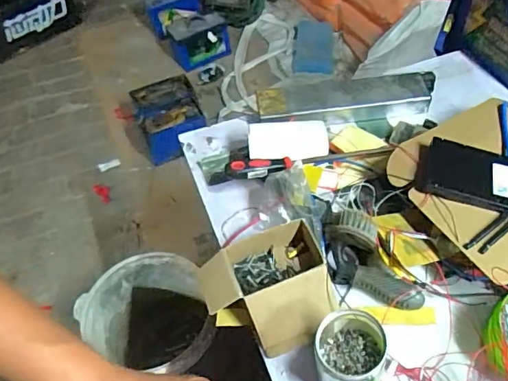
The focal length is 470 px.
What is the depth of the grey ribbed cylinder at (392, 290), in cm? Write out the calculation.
Edges: (355, 273), (423, 305)
Actual span ~ 10.8 cm
Span in pixels = sqrt((423 - 355)**2 + (305 - 273)**2) = 75 px
Distance from the camera = focal length * actual span / span in pixels = 470 * 10.8 / 75 = 67.7 cm
